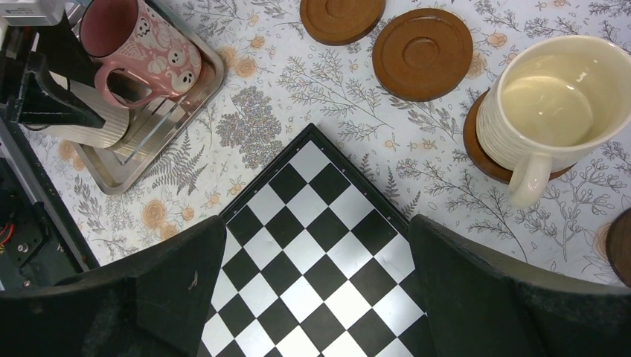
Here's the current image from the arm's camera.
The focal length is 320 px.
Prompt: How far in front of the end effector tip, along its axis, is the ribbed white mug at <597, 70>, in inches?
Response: Approx. 5.9 in

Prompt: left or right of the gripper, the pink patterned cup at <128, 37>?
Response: Left

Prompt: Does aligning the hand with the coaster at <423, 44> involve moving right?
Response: Yes

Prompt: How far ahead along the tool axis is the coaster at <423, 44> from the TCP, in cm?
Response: Approx. 27.3 cm

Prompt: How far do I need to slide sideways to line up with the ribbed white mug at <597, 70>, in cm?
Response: 22.4 cm right

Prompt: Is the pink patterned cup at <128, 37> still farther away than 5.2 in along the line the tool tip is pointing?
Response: Yes

